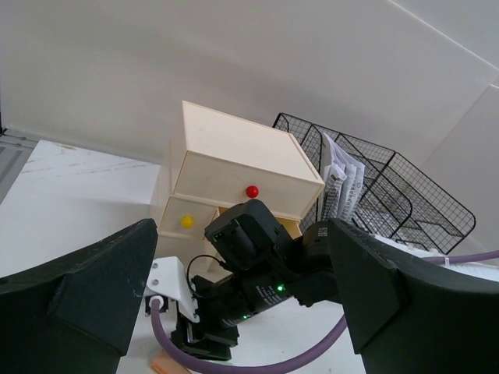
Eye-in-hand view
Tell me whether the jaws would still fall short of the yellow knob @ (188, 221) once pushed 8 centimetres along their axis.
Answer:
Yes
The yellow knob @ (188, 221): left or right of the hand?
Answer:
That's left.
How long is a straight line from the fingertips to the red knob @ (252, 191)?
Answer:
My estimate: 31 centimetres.
